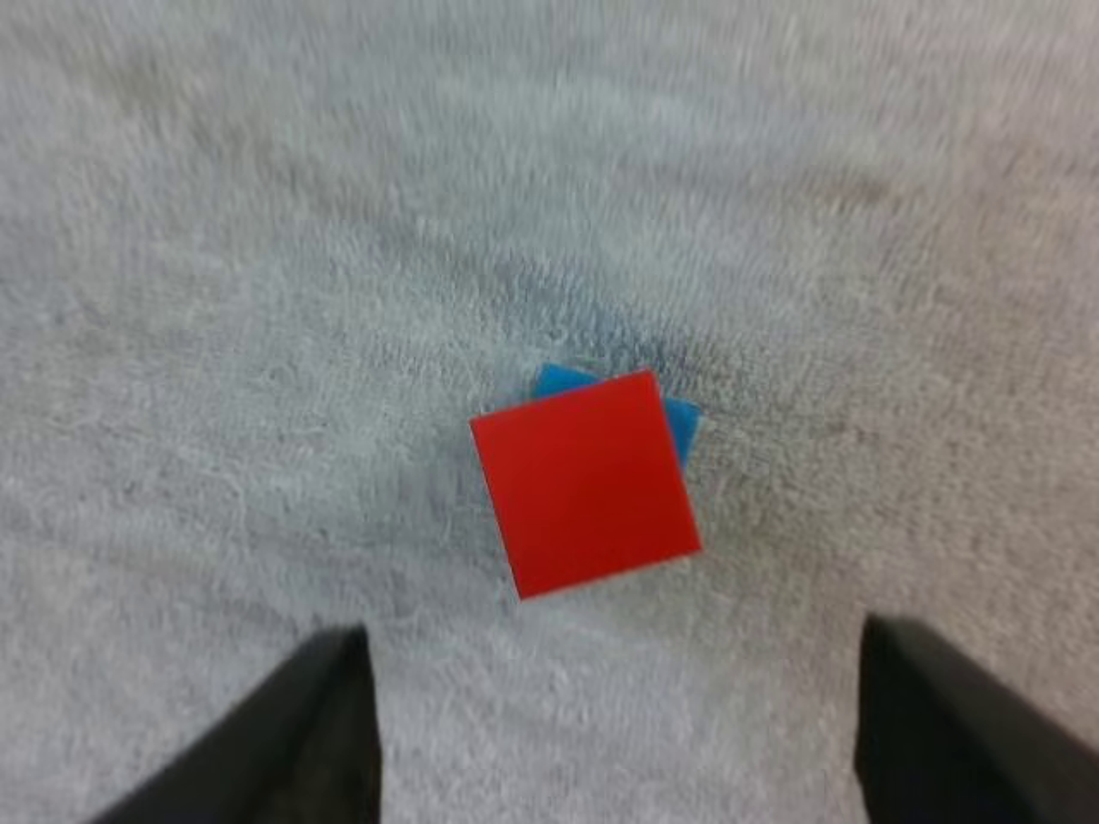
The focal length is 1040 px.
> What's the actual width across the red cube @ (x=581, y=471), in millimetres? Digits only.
39
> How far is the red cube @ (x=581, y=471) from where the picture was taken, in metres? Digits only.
0.218
